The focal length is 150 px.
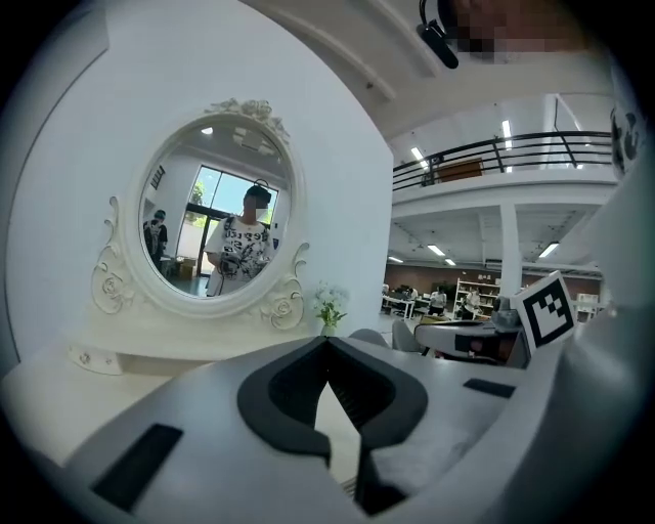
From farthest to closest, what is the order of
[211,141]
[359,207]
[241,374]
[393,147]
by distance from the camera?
[393,147], [359,207], [211,141], [241,374]

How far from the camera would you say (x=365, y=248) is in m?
0.785

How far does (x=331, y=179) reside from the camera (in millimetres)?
594

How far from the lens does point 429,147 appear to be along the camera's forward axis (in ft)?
10.733

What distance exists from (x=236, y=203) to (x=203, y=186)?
11.1 cm

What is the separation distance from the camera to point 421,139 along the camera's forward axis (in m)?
3.144

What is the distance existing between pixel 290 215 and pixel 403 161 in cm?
522.0

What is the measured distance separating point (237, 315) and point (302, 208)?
390 mm

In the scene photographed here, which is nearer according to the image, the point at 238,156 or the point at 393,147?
the point at 238,156

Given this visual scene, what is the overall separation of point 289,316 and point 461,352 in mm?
467

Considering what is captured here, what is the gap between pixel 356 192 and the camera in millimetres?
711

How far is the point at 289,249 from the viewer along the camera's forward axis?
477mm

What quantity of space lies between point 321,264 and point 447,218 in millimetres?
3222

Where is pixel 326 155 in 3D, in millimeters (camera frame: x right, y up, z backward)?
(-6, 448, -569)

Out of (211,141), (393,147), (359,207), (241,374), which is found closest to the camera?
(241,374)

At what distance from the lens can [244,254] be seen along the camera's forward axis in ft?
1.402

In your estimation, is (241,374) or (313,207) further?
(313,207)

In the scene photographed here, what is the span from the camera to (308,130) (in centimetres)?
49.8

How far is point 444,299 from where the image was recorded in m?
3.634

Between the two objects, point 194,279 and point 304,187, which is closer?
point 194,279

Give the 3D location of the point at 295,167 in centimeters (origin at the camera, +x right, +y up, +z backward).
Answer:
(-11.0, 31.6, -46.0)

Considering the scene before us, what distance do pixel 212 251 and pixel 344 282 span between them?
52.3 cm

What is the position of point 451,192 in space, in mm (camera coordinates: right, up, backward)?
(2097, 1181, -2090)
